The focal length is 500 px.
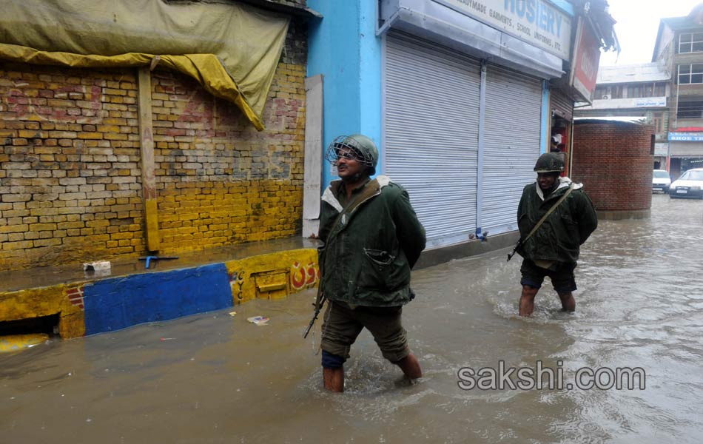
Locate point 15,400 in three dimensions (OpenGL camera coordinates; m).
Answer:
(-2.20, -1.17, -3.29)

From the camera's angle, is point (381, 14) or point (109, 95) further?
point (381, 14)

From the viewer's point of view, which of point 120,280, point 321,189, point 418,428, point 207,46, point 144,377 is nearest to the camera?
point 418,428

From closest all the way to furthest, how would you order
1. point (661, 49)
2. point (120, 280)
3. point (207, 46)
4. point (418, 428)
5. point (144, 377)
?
1. point (418, 428)
2. point (144, 377)
3. point (120, 280)
4. point (207, 46)
5. point (661, 49)

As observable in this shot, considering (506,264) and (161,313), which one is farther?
(506,264)

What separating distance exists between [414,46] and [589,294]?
425 cm

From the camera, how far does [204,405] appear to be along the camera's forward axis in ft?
10.7

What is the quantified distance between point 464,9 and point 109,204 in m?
5.89

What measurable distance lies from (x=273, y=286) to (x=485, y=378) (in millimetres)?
2787

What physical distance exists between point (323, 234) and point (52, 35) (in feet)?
11.9

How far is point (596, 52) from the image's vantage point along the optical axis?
44.9 ft

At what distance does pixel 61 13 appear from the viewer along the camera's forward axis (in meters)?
4.88

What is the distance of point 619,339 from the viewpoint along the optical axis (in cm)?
461

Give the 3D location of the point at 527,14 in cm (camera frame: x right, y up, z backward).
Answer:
(338, 397, -959)

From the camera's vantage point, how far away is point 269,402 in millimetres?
3322

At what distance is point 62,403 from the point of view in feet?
10.7

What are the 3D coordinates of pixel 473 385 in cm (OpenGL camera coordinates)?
(88, -117, -361)

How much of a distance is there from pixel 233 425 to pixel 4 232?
339 centimetres

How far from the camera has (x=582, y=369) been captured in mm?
3879

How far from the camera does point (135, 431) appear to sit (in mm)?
2914

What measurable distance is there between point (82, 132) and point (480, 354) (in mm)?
4528

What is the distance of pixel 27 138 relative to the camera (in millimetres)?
4922

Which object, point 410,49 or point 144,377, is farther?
point 410,49
